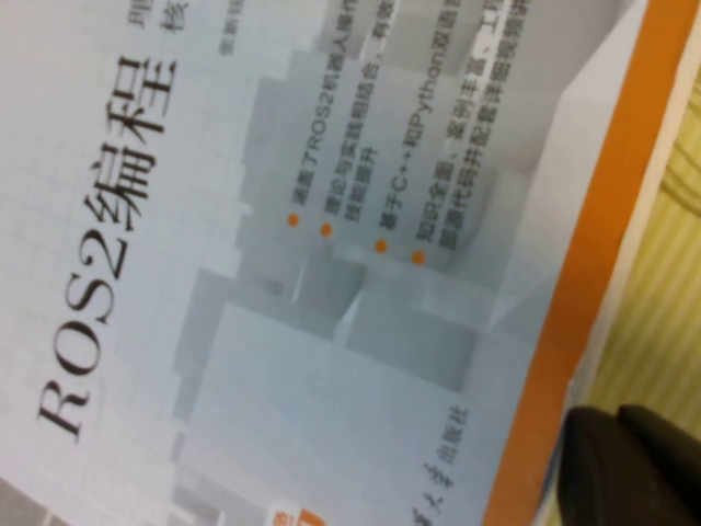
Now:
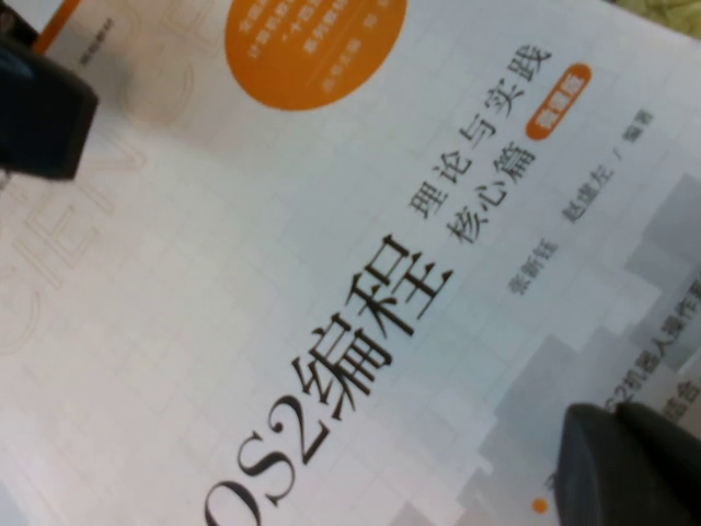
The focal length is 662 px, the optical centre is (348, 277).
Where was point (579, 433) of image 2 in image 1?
on the gripper
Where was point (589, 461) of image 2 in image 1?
on the gripper
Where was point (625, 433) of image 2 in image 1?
on the gripper
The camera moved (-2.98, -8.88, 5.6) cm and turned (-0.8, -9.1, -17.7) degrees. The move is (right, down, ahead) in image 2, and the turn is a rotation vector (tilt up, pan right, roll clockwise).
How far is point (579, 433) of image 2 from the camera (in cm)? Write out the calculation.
In image 1: it moves with the camera, so can't triangulate
Depth by eye: about 10.6 cm
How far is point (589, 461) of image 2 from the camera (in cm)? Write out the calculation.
In image 1: it moves with the camera, so can't triangulate
Depth by eye: about 9.8 cm
